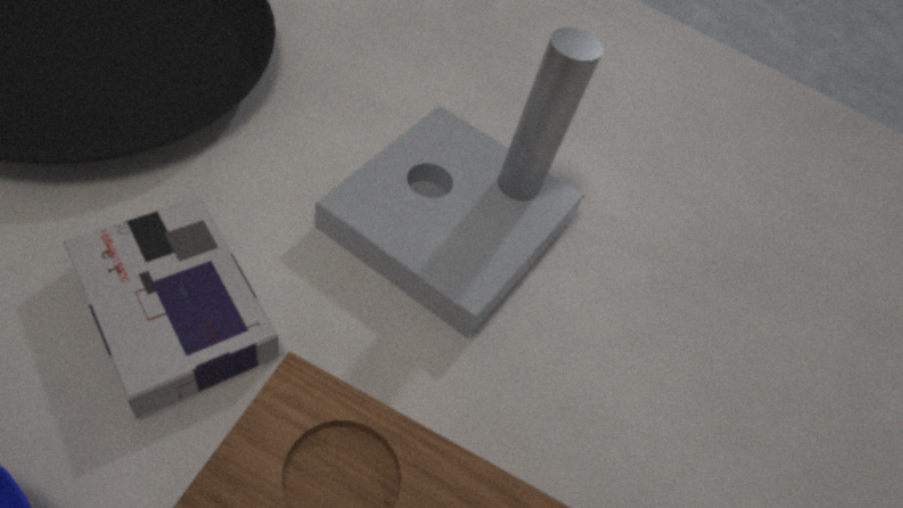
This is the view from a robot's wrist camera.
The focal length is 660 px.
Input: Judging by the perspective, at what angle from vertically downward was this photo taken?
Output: about 39 degrees
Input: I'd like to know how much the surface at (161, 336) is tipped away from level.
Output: about 0 degrees
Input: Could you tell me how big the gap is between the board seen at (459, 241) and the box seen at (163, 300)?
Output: about 1.5 inches
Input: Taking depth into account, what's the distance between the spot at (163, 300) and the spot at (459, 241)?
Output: about 4.3 inches
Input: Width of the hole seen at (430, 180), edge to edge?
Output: about 0.8 inches
